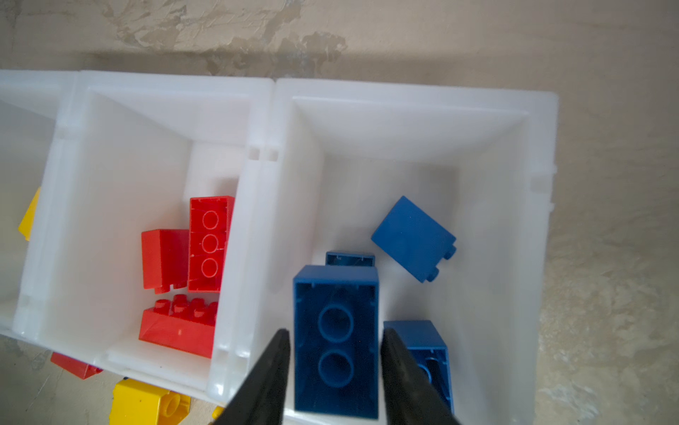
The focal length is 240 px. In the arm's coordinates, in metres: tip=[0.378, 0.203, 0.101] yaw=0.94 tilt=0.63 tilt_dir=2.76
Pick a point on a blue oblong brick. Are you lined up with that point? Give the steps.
Blue oblong brick: pixel (336, 339)
Going straight down, the gripper lands at: (337, 347)
Offset right in the picture ≈ 0.002 m
Offset up in the picture ≈ 0.006 m
Picture right, in the arm's axes = (cos(yaw), sin(yaw)) = (cos(0.94), sin(0.94)) = (0.590, 0.808)
Picture up, in the arm's axes = (-sin(yaw), cos(yaw)) = (-0.808, 0.590)
Move = offset right · picture right + offset up · picture up = 0.002 · (0.590, 0.808) + 0.006 · (-0.808, 0.590) = (-0.004, 0.005) m
Goal = tip + move = (0.378, 0.203) + (-0.004, 0.005) = (0.374, 0.208) m
Distance to move = √((-0.004)² + 0.005²) = 0.006 m
Lined up (within 0.02 m)? 0.006 < 0.02, so yes
